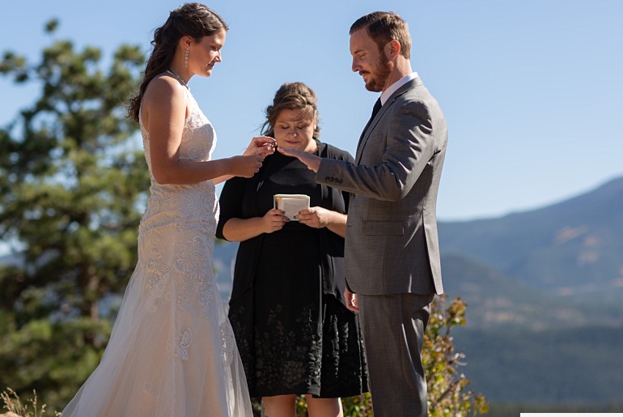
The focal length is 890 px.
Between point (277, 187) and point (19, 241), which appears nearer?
point (277, 187)

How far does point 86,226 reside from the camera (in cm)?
1673

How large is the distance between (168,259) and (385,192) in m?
1.14

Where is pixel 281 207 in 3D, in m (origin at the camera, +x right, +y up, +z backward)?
(-0.15, 0.00, -4.27)

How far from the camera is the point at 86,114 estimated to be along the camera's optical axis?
59.1 ft

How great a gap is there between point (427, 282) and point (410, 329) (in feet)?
0.68

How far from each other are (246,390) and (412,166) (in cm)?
138

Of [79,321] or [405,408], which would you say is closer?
[405,408]

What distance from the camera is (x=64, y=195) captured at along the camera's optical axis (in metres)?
16.1

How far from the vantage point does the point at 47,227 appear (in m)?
16.3

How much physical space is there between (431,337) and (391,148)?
3.48 m

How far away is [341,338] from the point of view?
14.6 ft

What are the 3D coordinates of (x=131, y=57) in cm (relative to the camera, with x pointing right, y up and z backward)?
(-368, 308, -1822)

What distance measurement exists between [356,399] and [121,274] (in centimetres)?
1129

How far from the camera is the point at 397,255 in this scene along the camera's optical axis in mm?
3693

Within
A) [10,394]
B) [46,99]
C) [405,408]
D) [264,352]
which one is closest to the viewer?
[405,408]

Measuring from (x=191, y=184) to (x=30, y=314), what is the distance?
13.8m

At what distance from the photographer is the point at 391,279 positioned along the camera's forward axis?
3683 mm

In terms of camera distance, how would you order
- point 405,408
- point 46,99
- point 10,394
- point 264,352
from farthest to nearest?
point 46,99, point 10,394, point 264,352, point 405,408

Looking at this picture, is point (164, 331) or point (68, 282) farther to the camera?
point (68, 282)

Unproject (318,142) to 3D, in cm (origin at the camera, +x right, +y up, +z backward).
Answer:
(4, 34, -466)

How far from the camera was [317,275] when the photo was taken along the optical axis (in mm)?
4410

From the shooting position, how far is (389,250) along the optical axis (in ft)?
12.1
